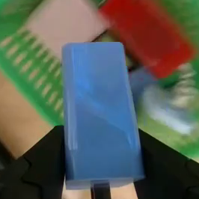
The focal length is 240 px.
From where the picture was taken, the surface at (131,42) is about 5.6 inches away.
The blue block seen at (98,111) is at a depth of 3.4 inches.
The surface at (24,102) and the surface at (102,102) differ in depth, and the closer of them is the surface at (102,102).
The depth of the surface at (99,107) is 3.5 inches.
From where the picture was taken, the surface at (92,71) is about 3.6 inches away.
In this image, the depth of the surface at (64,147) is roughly 3.4 inches.
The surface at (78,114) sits 3.4 inches from the camera.
